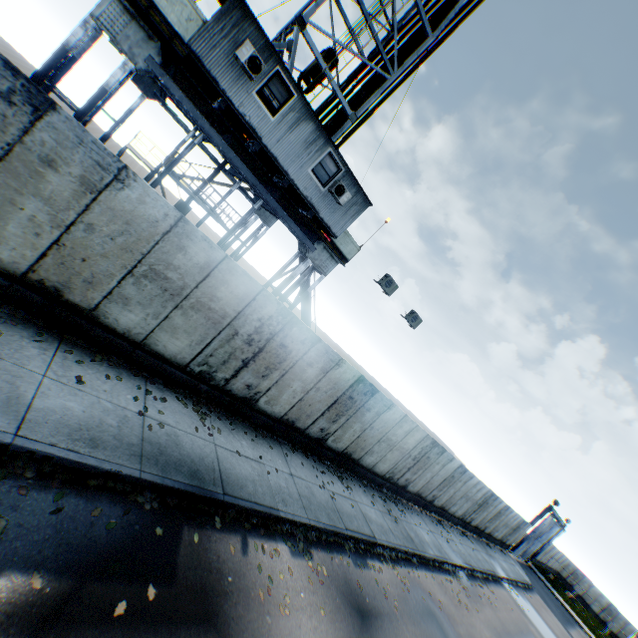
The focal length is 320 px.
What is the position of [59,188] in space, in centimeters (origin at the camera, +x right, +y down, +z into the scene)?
(-452, -226, 555)

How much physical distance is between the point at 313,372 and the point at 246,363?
7.22ft

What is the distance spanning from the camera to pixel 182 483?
599 cm

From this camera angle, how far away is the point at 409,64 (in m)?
13.8

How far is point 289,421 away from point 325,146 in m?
9.10

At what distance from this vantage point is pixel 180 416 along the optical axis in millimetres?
7488

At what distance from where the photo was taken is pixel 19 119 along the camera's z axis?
498 cm

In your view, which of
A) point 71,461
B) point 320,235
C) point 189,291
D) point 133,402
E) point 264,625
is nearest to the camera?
point 71,461

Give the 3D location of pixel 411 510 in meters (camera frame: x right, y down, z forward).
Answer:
(4.67, 9.73, 16.17)

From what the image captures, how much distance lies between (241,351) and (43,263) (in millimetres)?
4460

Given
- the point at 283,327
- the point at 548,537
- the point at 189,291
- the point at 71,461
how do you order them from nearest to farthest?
the point at 71,461, the point at 189,291, the point at 283,327, the point at 548,537

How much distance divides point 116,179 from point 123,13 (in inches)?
238

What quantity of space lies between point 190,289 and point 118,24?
7.43 meters

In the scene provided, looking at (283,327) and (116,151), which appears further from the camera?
(116,151)

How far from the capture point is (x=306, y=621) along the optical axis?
606 centimetres

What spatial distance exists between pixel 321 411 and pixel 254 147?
8741mm

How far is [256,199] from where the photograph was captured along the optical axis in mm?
21016

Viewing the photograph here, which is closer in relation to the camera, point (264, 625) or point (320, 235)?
point (264, 625)

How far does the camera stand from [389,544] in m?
11.1

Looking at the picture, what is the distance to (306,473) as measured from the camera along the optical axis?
1030cm

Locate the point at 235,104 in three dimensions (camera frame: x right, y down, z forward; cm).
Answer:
(-233, -601, 893)

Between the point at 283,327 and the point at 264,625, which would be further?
the point at 283,327

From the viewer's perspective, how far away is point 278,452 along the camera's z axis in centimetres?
991
